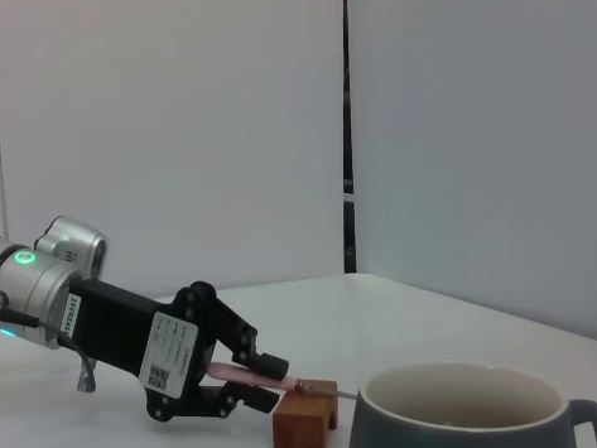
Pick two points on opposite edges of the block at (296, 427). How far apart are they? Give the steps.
Real size ≈ 3.4 cm
Opposite edges: (273, 426), (330, 430)
Size in the image = √((330 - 273)² + (430 - 426)²) = 57 px
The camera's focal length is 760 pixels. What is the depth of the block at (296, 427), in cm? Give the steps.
Distance = focal length × real size / size in the image = 760 × 3.4 / 57 = 45.3 cm
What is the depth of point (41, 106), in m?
0.798
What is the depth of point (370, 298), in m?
0.841
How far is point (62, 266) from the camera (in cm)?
50.3
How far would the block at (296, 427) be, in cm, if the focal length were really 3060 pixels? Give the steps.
Distance = focal length × real size / size in the image = 3060 × 3.4 / 57 = 182.5 cm
